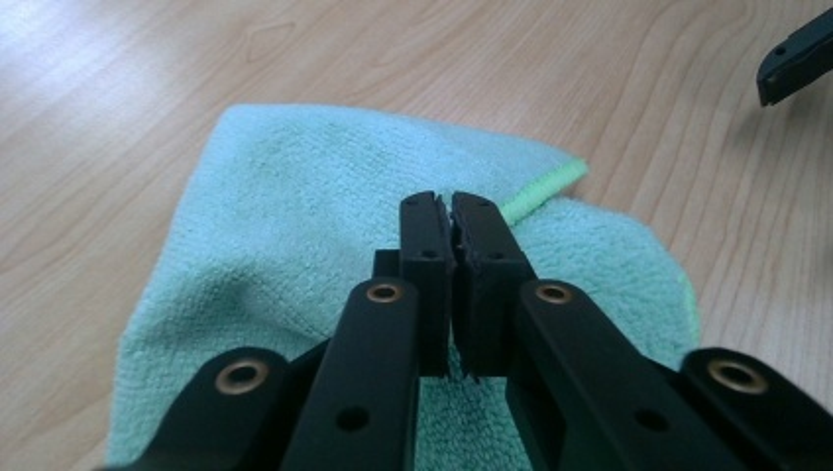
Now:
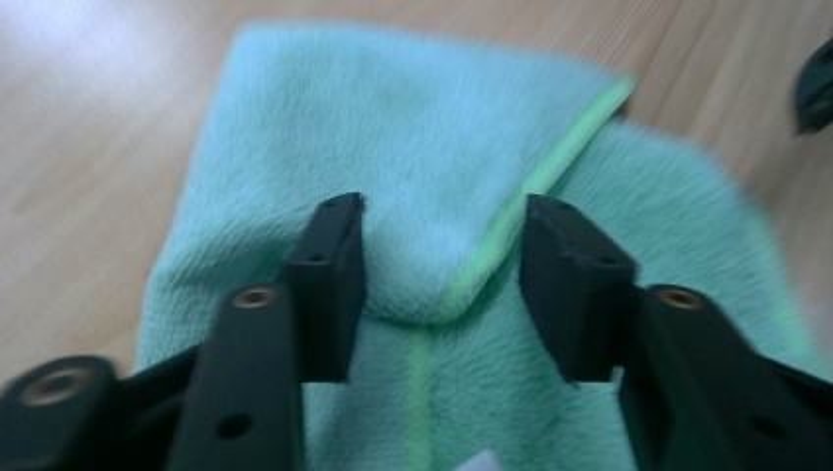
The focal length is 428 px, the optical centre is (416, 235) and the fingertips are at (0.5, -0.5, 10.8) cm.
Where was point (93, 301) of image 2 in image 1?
[65, 369]
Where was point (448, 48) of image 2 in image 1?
[414, 122]
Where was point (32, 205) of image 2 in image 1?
[7, 270]
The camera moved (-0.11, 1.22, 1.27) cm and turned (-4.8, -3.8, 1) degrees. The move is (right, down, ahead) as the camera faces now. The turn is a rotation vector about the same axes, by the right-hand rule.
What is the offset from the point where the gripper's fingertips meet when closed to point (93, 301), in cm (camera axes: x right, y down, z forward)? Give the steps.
Match in image 1: (65, 369)
Lens distortion: small
Corrected for the turn = (65, 369) rotated by (4.8, 3.8, -1) degrees = (119, 330)
Shift in y = 330 - 301 = 29 px
Pixels from centre = 330 - 235 = 95 px
Depth = (focal length * move down - pixels from centre * move ahead) / shift = (428 * 1.22 - 95 * 1.27) / 29 = (522.16 - 120.65) / 29 = 401.51 / 29 = 13.8 cm
Right of the camera ≈ -10.6 cm
Down from the camera ≈ 2.1 cm
From the fingertips = (right, down, depth) - fingertips = (-10.6, 2.1, 13.8) - (0.5, -0.5, 10.8) = (-11.1, 2.6, 3.0) cm
Would the fingertips close on that exact spot? no
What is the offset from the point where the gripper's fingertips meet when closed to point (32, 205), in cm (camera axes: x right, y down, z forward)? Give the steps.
Match in image 1: (7, 270)
Lens distortion: small
Corrected for the turn = (7, 270) rotated by (4.8, 3.8, -1) degrees = (60, 240)
Shift in y = 240 - 205 = 35 px
Pixels from centre = 240 - 235 = 5 px
Depth = (focal length * move down - pixels from centre * move ahead) / shift = (428 * 1.22 - 5 * 1.27) / 35 = (522.16 - 6.35) / 35 = 515.81 / 35 = 14.7 cm
Right of the camera ≈ -13.4 cm
Down from the camera ≈ -1.1 cm
From the fingertips = (right, down, depth) - fingertips = (-13.4, -1.1, 14.7) - (0.5, -0.5, 10.8) = (-13.9, -0.6, 3.9) cm
Would the fingertips close on that exact spot? no
